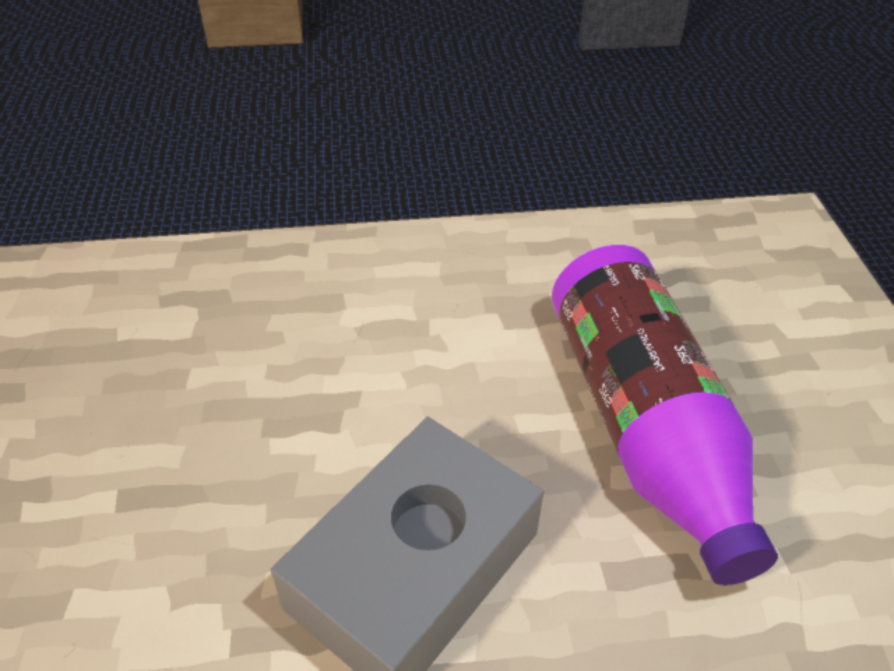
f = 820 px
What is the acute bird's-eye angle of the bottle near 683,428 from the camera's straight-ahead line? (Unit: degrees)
Approx. 13°.

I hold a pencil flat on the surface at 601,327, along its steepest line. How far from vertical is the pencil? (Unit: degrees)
Approx. 44°.

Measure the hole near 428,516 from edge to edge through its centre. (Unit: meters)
Approx. 0.033 m.

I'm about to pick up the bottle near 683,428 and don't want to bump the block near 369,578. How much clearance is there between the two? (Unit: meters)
Approx. 0.046 m.

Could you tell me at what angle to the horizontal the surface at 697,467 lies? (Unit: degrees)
Approx. 34°.

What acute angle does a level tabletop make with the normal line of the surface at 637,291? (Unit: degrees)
Approx. 87°.

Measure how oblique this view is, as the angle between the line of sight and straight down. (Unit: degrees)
Approx. 44°.

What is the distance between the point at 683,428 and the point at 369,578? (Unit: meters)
Approx. 0.155 m.

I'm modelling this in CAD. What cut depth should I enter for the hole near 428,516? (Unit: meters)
Approx. 0.017 m.

